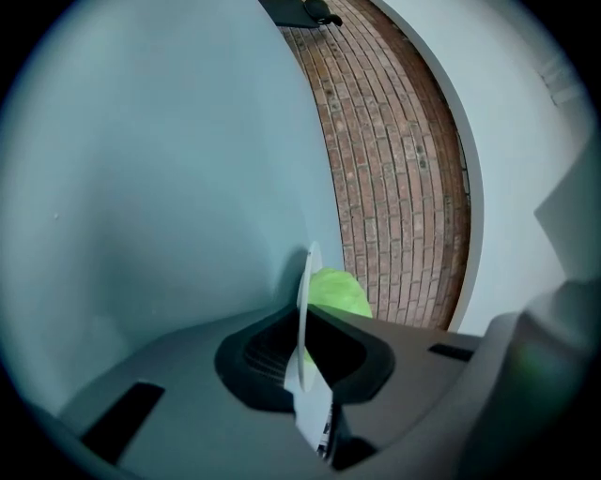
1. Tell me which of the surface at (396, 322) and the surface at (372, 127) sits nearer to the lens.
the surface at (372, 127)
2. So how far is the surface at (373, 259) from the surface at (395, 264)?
121 mm
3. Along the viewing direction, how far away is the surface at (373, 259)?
649 mm
